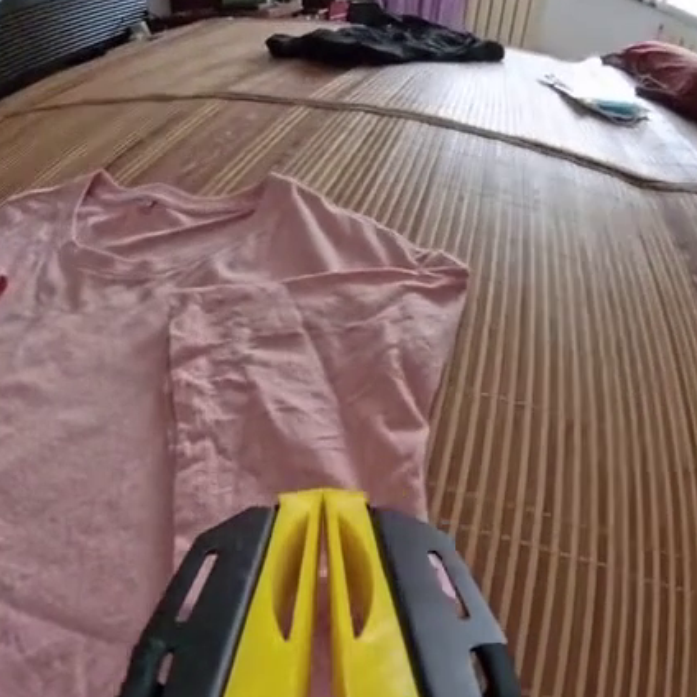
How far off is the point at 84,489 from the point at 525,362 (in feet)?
1.64

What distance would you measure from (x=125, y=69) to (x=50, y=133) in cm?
75.1

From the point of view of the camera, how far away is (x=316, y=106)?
1.10 metres

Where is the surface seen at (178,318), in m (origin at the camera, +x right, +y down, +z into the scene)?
(-0.198, -0.041, 0.528)

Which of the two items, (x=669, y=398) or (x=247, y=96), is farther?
(x=247, y=96)

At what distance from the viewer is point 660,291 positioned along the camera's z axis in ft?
2.21

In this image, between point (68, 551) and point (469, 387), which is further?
point (469, 387)

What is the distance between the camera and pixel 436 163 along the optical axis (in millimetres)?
887

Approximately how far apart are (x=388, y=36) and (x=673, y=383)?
1706mm

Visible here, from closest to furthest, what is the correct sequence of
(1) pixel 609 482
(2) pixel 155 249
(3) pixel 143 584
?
1. (3) pixel 143 584
2. (1) pixel 609 482
3. (2) pixel 155 249

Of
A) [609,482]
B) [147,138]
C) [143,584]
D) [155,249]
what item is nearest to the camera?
[143,584]

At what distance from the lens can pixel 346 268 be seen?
616 millimetres

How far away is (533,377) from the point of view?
522 millimetres

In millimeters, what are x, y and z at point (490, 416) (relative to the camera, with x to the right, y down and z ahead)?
(152, 68, 480)

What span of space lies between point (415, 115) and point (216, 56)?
1062mm

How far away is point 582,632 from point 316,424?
12.32 inches

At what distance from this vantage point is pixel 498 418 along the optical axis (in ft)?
1.57

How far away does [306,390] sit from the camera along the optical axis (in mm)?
472

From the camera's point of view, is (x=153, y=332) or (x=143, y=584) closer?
(x=143, y=584)

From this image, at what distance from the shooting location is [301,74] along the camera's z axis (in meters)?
1.35

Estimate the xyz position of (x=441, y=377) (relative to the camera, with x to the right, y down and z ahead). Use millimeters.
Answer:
(101, 29, 502)

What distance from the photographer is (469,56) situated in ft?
5.80

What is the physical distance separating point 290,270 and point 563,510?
1.408 ft
